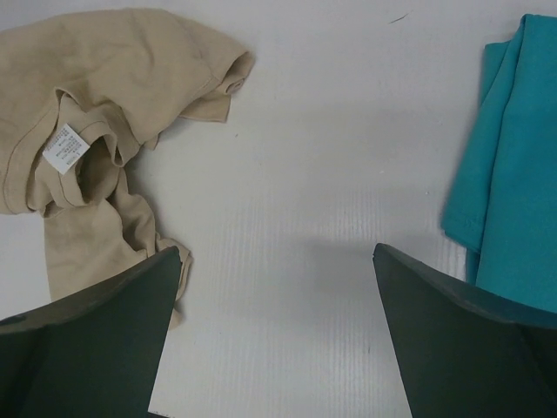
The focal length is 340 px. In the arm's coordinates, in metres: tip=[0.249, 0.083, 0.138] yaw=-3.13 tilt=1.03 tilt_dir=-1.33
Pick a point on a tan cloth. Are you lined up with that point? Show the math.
Tan cloth: at (115, 74)
Spot straight below the gripper: (332, 251)
Error right in the image ≈ -0.173 m
Error up in the image ≈ 0.150 m
Image right, in the arm's axes = (cos(yaw), sin(yaw)) = (cos(-3.13), sin(-3.13)) = (-1.000, -0.012)
Image up, in the arm's axes = (-sin(yaw), cos(yaw)) = (0.012, -1.000)
Move = error right × image right + error up × image up = -0.173 × (-1.000, -0.012) + 0.150 × (0.012, -1.000) = (0.175, -0.148) m
New position = tip + move = (0.249, 0.083) + (0.175, -0.148) = (0.424, -0.065) m
Length of the move = √(0.175² + (-0.148)²) = 0.229 m
Lined up (within 0.02 m)? 0.229 ≥ 0.02, so no
